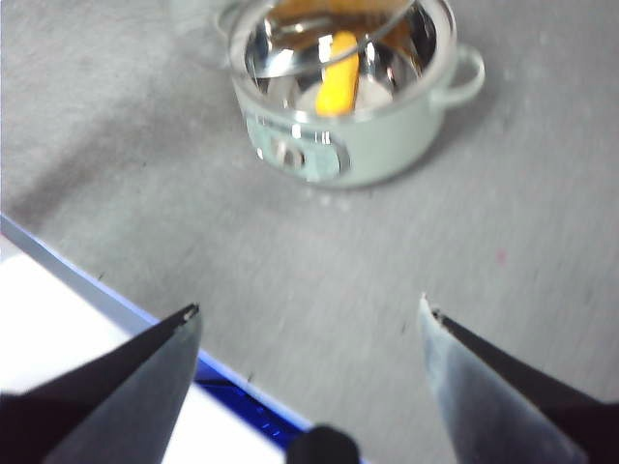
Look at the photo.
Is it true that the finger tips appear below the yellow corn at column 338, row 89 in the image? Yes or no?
yes
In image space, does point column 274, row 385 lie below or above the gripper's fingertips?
below
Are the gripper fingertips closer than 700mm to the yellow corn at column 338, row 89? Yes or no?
yes
